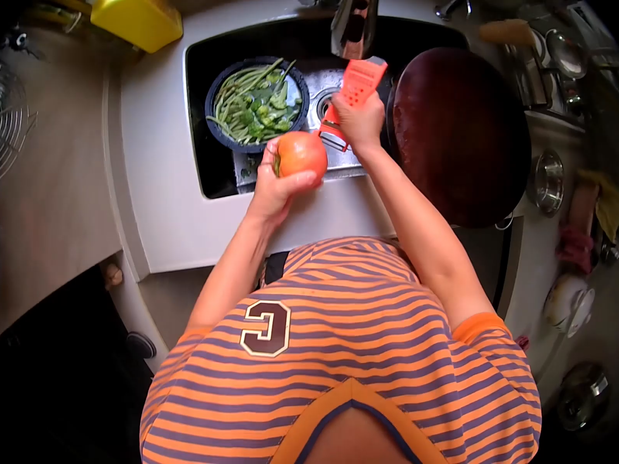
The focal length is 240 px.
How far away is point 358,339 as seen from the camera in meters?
0.20

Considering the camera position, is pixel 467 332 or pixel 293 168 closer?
pixel 467 332

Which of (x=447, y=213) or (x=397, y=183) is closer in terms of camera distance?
(x=397, y=183)

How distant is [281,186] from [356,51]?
0.613 feet

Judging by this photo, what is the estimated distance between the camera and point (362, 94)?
0.32 metres

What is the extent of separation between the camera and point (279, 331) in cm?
20.5

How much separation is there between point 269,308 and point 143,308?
38.7 cm

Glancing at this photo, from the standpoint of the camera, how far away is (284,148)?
29.3 centimetres

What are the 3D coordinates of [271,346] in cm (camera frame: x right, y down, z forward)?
(-3.3, 10.1, 19.2)

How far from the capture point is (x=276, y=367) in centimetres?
16.9

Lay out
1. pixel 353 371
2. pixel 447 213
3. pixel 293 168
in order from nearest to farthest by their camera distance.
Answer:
pixel 353 371 < pixel 293 168 < pixel 447 213

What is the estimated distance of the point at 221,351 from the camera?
7.08 inches

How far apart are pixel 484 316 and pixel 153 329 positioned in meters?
0.61

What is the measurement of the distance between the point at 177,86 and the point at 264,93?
7.60 inches

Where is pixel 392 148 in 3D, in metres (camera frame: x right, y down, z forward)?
(0.147, -0.150, 0.389)

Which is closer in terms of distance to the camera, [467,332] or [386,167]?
[467,332]

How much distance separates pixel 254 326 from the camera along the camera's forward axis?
205 millimetres

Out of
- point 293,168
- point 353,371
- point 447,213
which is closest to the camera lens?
point 353,371

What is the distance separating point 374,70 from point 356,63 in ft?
0.11

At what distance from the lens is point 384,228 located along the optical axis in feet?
1.43

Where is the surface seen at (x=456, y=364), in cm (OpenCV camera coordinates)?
(12.4, 10.9, 14.7)

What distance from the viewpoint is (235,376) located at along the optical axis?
0.509ft

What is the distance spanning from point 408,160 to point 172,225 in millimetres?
446
